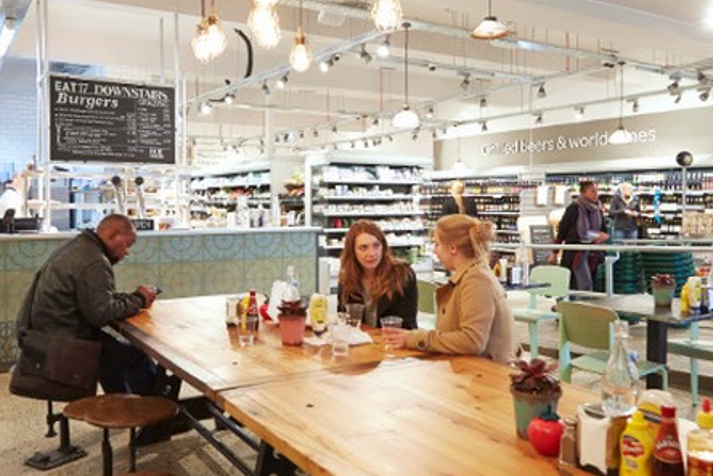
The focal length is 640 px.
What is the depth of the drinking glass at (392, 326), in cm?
263.3
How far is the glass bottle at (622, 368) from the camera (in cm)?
152.1
